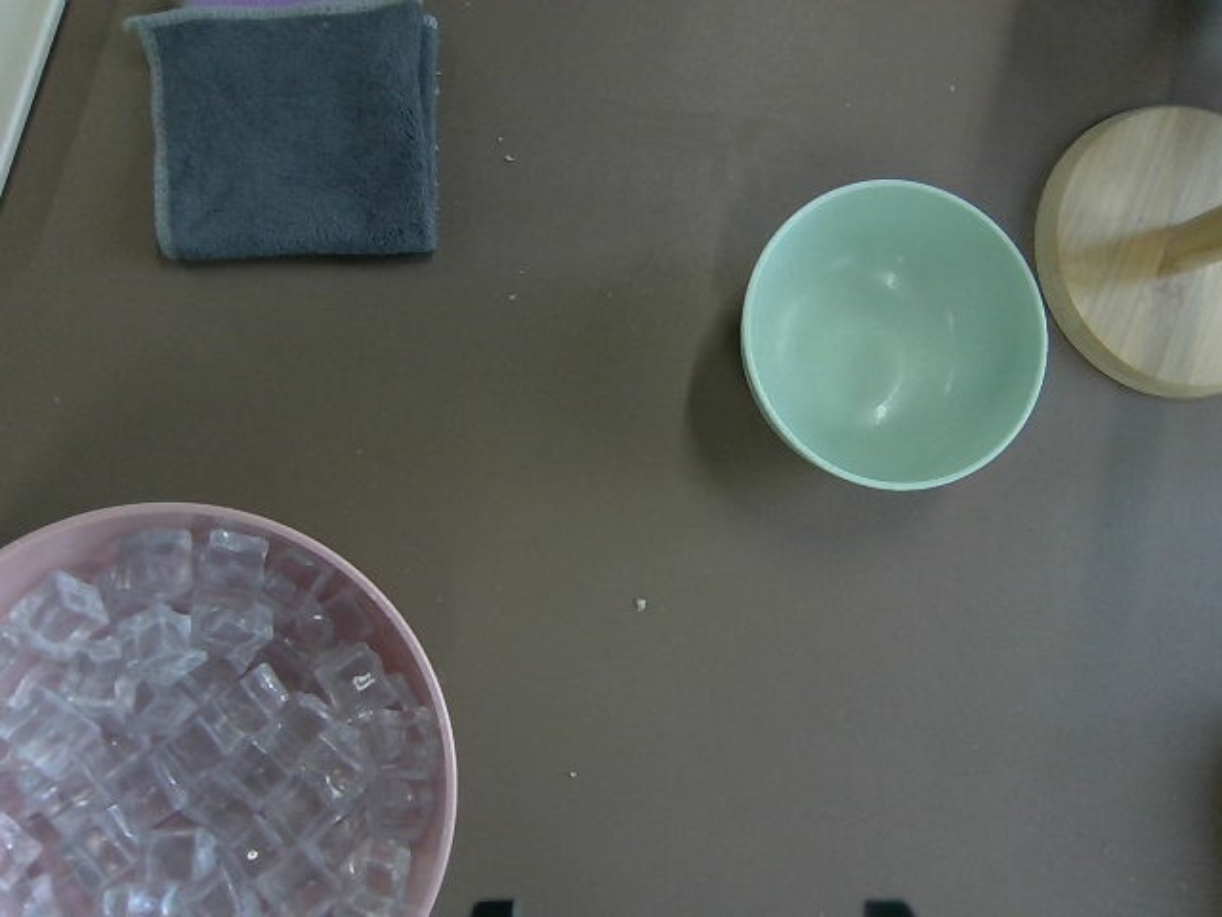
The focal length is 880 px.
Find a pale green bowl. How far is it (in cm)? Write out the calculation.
Pixel: (898, 333)
Endpoints: (756, 265), (1034, 405)
Size in pixels = √((1034 − 756)² + (405 − 265)²) = 311 px
Real size ≈ 13.4 cm
Depth = focal length × real size / size in pixels = 880 × 13.4 / 311 = 37.9 cm
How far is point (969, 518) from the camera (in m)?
0.432
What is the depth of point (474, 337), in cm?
41.5
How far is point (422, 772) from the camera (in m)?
0.319
